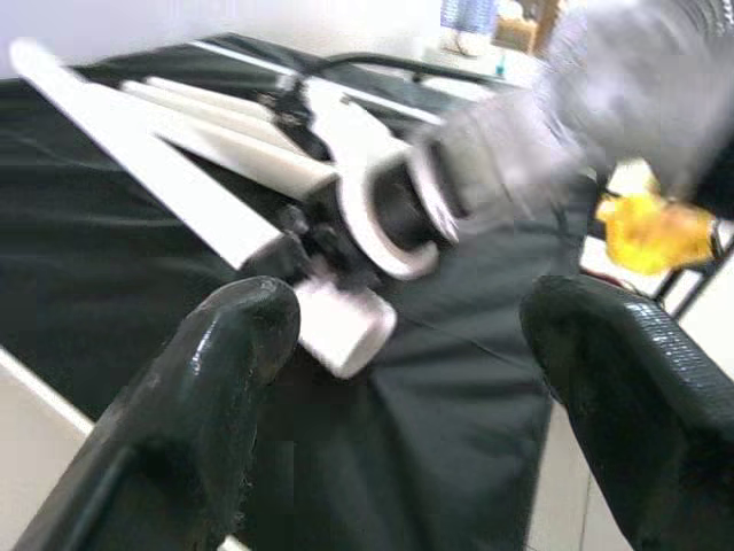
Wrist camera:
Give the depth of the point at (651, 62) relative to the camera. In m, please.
Approximately 0.154 metres.
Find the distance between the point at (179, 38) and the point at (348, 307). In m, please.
Approximately 0.815 metres.
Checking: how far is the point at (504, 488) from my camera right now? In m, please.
Approximately 0.253 metres.
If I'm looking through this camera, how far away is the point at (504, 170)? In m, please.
Approximately 0.196 metres.
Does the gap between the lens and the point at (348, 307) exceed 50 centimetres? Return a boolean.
False
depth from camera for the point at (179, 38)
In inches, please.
Approximately 33.3 inches.
